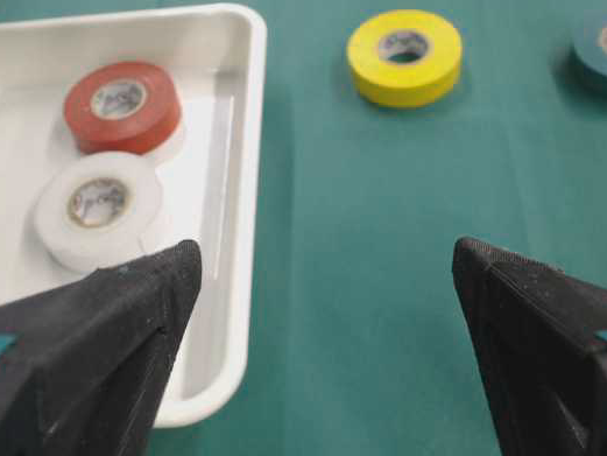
| the spot at pixel x=494, y=53 depth from viewpoint | 51.1 centimetres. |
| the spot at pixel x=526, y=239 depth from viewpoint | 41.9 centimetres. |
| the spot at pixel x=584, y=184 depth from viewpoint | 43.6 centimetres. |
| the spot at pixel x=22, y=453 depth from viewpoint | 9.2 centimetres. |
| the spot at pixel x=185, y=440 depth from viewpoint | 37.3 centimetres. |
| the spot at pixel x=436, y=369 depth from viewpoint | 38.0 centimetres. |
